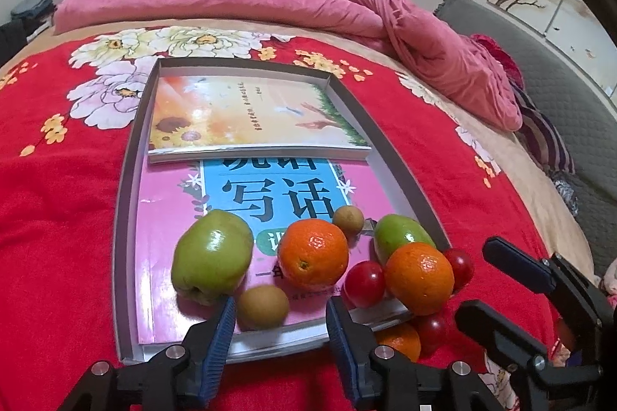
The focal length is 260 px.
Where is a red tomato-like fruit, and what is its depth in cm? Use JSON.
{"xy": [365, 282], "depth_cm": 14.9}
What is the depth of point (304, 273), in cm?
13.2
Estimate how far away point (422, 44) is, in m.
0.456
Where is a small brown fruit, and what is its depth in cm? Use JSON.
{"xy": [263, 307], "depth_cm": 12.0}
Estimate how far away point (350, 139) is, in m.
0.243
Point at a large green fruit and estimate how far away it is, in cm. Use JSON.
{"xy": [211, 261], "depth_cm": 11.8}
